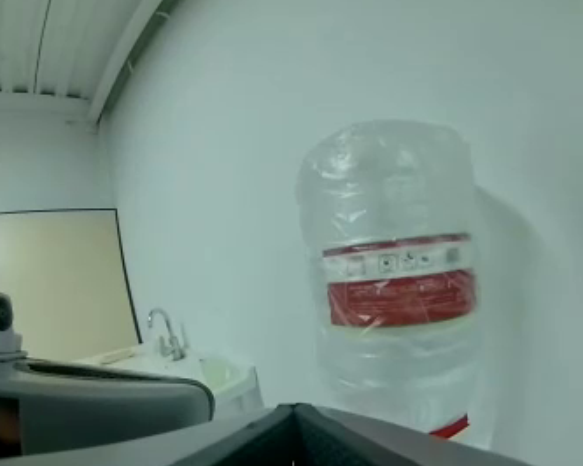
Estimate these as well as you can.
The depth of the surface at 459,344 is 27 cm.
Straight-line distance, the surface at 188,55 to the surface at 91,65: 128 cm.
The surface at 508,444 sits 33 cm from the camera.
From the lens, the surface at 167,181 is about 123 cm away.
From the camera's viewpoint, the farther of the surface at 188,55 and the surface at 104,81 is the surface at 104,81.
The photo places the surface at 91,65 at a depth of 167 cm.
